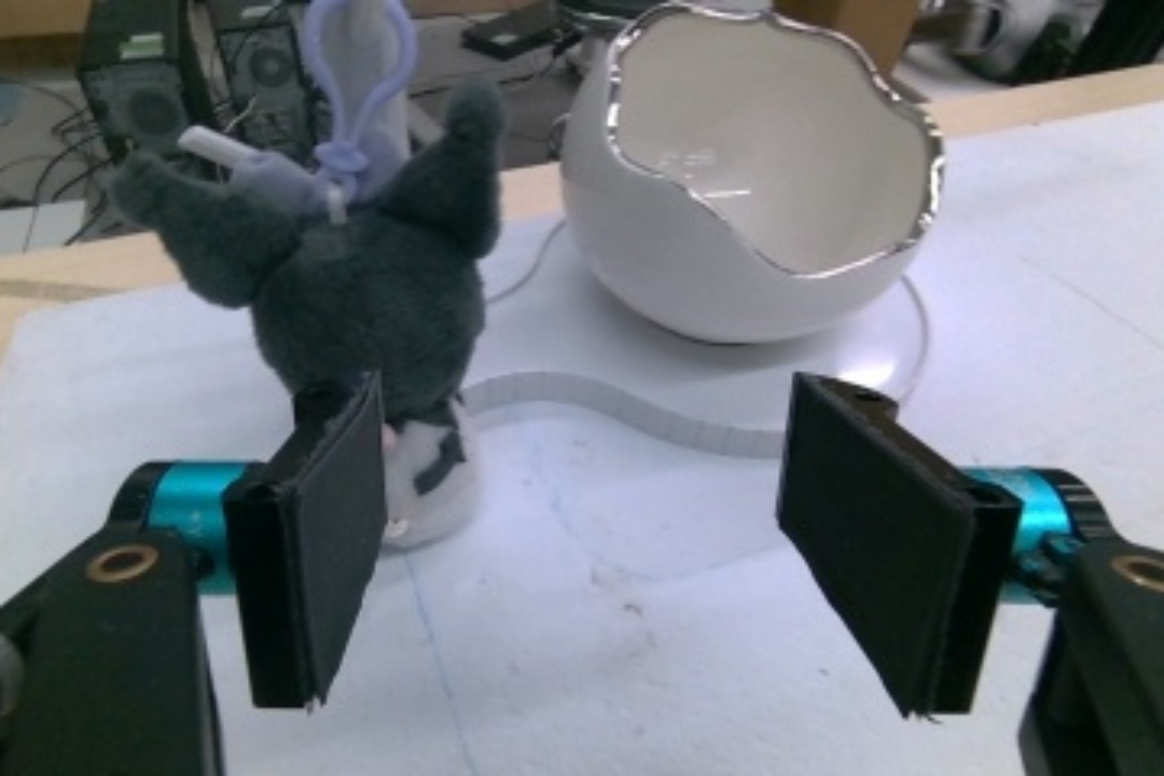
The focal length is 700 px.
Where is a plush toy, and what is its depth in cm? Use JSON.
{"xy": [350, 292], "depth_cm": 16.8}
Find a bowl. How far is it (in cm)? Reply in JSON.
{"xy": [754, 179], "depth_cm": 30.1}
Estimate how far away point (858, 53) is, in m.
0.268
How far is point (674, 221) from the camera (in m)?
0.220
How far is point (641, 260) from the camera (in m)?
0.237
